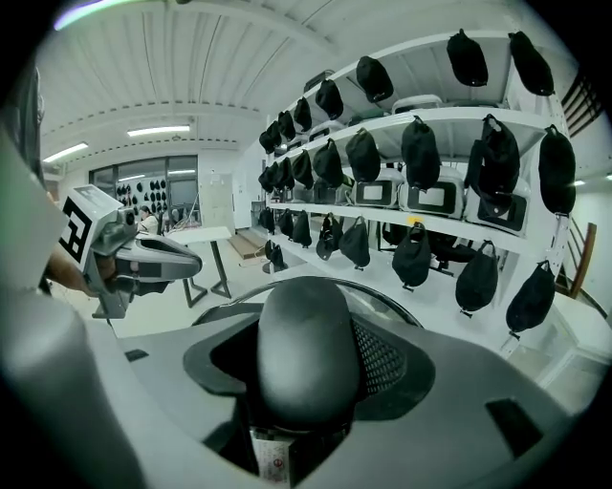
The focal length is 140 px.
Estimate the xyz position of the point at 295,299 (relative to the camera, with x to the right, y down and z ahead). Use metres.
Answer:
(-0.006, 0.037, 0.092)

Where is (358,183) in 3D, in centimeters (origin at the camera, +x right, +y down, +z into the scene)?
(34.4, -38.7, 85.7)

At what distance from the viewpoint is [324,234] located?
0.90 meters

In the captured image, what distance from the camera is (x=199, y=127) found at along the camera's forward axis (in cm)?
234.6

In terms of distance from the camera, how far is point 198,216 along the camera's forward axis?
3.67m

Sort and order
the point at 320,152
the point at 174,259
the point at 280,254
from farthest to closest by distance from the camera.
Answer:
the point at 280,254 → the point at 320,152 → the point at 174,259

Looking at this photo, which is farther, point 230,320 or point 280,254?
point 280,254

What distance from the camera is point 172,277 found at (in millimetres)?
132

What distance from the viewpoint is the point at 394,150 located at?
765 mm

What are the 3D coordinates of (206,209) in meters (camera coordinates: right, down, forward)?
(-2.676, -0.934, 3.427)

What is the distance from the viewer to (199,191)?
10.597ft

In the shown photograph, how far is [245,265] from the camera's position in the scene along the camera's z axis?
2377mm

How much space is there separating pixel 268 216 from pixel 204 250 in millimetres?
2363

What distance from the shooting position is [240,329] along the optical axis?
65 millimetres

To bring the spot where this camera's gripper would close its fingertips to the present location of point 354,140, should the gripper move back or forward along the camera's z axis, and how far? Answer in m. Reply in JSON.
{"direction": "forward", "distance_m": 0.420}

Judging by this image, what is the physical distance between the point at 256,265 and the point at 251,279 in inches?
17.76

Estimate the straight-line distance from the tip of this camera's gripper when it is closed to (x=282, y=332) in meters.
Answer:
0.04

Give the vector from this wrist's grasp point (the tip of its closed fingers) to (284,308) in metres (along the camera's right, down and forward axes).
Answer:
(-0.006, -0.012, -0.020)

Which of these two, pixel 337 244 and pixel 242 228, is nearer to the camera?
pixel 337 244

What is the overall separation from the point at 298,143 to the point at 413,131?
1.07 m

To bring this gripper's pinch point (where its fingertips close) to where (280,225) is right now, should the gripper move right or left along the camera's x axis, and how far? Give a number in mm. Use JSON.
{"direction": "left", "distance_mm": 188}

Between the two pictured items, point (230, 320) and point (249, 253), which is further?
point (249, 253)

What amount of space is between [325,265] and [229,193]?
3.92 meters

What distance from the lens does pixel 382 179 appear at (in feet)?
2.34

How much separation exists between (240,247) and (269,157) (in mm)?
2153

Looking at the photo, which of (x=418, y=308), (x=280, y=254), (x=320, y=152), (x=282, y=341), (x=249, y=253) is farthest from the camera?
(x=249, y=253)

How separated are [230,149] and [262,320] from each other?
503.2 cm
